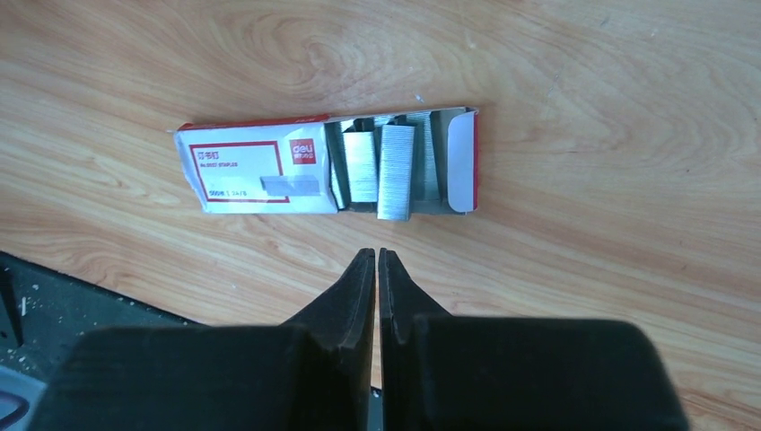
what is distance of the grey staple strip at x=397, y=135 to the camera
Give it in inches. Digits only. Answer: 5.5
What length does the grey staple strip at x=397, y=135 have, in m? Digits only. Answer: 0.034
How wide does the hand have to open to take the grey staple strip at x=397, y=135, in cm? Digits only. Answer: 1.2
